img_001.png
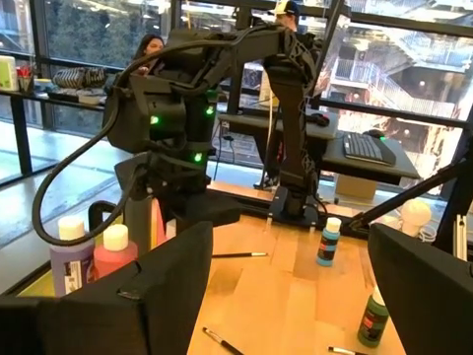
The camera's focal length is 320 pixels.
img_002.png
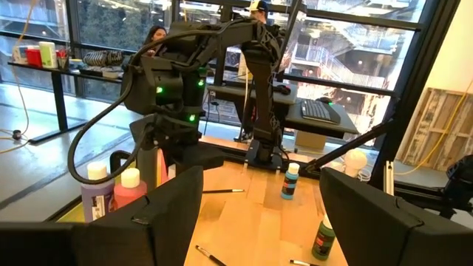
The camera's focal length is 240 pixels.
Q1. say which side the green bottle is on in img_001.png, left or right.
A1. Right

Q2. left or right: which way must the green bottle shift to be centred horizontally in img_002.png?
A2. Left

